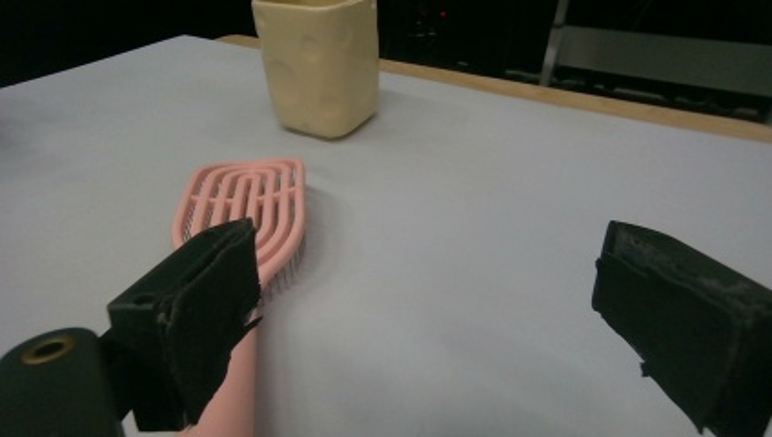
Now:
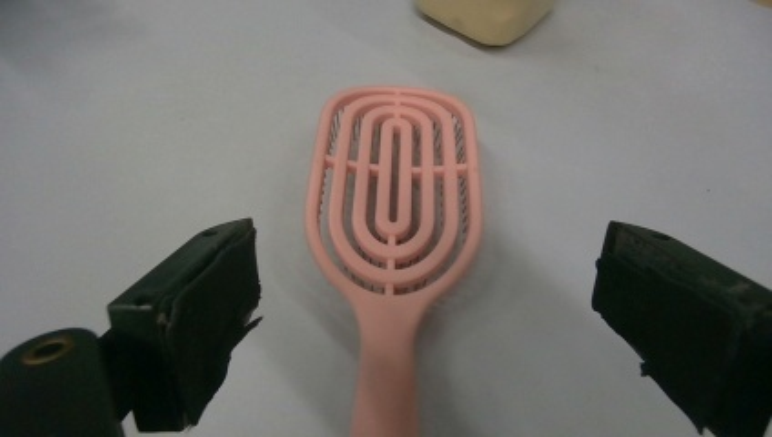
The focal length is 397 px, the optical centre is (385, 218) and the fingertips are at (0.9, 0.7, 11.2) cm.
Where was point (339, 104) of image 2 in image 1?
[205, 171]
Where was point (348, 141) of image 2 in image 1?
[210, 188]
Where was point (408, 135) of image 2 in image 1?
[257, 181]
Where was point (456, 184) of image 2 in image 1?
[287, 200]
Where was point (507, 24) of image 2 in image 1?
[338, 119]
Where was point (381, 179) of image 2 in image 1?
[234, 207]
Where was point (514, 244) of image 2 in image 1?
[349, 247]
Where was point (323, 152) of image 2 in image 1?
[189, 193]
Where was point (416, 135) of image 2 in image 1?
[263, 181]
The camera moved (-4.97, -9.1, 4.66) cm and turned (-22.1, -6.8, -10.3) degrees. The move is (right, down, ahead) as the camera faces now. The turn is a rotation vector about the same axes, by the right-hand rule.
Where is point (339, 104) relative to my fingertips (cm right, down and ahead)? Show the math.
In image 1: (205, 171)
Lens distortion: small
Without the rotation = (205, 171) rotated by (22.1, 6.8, 10.3) degrees = (265, -26)
Shift in y = -26 − 104 = -130 px
Pixels from centre = -26 − 218 = -244 px
Depth = (focal length × move down − pixels from centre × move ahead) / shift = (397 × (-9.1) − (-244) × 4.66) / (-130) = (-3612.7 − (-1137.04)) / (-130) = -2475.66 / (-130) = 19.0 cm
Right of the camera = (x − centre x) × depth / focal length = (339 − 385) × 19.0 / 397 = -2.2 cm
Down from the camera = (y − centre y) × depth / focal length = (104 − 218) × 19.0 / 397 = -5.5 cm
Offset = (right, down, depth) − fingertips = (-2.2, -5.5, 19.0) − (0.9, 0.7, 11.2) = (-3.1, -6.2, 7.8) cm
Between the fingers? no
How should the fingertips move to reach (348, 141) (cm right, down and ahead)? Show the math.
In image 1: (210, 188)
Lens distortion: small
Without the rotation = (210, 188) rotated by (22.1, 6.8, 10.3) degrees = (269, -4)
Shift in y = -4 − 141 = -145 px
Pixels from centre = -4 − 218 = -222 px
Depth = (focal length × move down − pixels from centre × move ahead) / shift = (397 × (-9.1) − (-222) × 4.66) / (-145) = (-3612.7 − (-1034.52)) / (-145) = -2578.18 / (-145) = 17.8 cm
Right of the camera = (x − centre x) × depth / focal length = (348 − 385) × 17.8 / 397 = -1.7 cm
Down from the camera = (y − centre y) × depth / focal length = (141 − 218) × 17.8 / 397 = -3.5 cm
Offset = (right, down, depth) − fingertips = (-1.7, -3.5, 17.8) − (0.9, 0.7, 11.2) = (-2.6, -4.2, 6.6) cm
Between the fingers? no
